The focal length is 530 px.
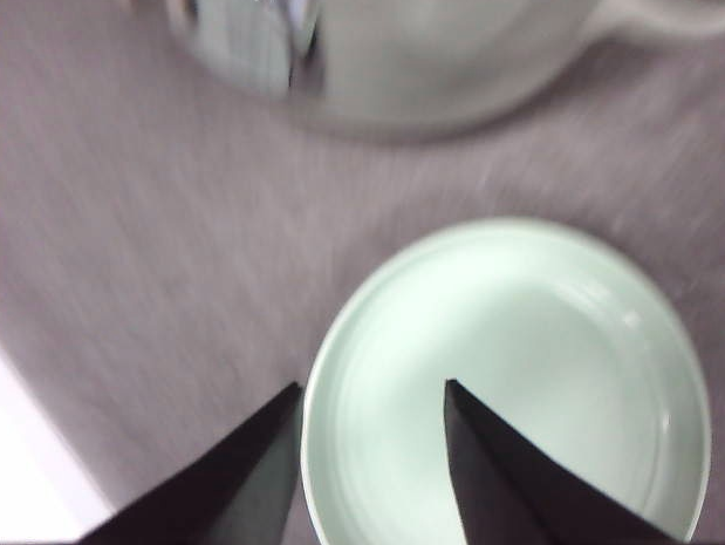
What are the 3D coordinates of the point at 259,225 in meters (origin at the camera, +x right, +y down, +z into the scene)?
(-0.051, -0.023, 0.263)

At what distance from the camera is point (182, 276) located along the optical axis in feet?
0.845

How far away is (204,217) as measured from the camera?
0.854 feet

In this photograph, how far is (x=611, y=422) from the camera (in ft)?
0.893

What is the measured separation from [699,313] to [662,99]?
119 millimetres

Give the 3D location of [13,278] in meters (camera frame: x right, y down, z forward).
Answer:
(-0.161, 0.003, 0.250)

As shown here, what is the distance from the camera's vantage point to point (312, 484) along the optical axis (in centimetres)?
25.2

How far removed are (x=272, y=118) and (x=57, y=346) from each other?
0.148 meters

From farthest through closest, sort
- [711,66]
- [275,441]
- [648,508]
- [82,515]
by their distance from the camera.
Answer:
[711,66]
[648,508]
[82,515]
[275,441]

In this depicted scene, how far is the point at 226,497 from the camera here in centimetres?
7.7

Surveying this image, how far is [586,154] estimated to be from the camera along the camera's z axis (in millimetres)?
283

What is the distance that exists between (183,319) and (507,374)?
163 mm

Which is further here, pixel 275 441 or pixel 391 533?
pixel 391 533

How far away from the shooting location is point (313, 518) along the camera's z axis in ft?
0.820

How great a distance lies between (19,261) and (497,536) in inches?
9.78

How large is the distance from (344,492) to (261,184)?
6.13 inches

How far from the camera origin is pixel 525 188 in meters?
0.279

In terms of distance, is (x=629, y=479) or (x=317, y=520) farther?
(x=629, y=479)

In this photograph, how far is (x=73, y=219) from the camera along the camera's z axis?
0.832ft

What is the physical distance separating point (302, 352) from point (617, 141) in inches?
7.96

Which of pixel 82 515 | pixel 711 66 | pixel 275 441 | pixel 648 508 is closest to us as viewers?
pixel 275 441

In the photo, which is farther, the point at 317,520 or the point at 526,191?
the point at 526,191

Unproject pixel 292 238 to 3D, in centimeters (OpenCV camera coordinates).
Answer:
(-3.5, -1.7, 26.4)
